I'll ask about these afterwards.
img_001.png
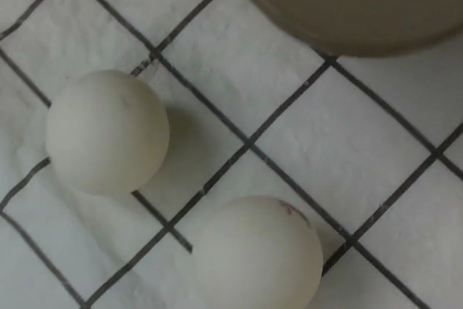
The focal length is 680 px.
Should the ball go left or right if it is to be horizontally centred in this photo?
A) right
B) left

A

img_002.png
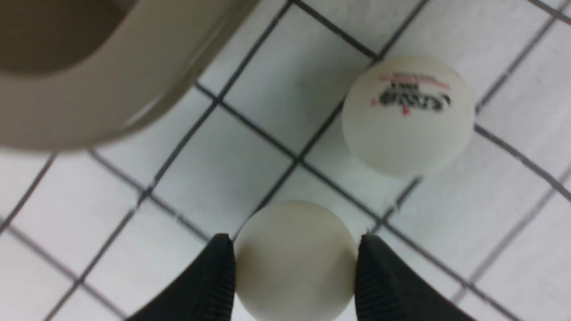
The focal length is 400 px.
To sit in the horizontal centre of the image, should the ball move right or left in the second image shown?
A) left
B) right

A

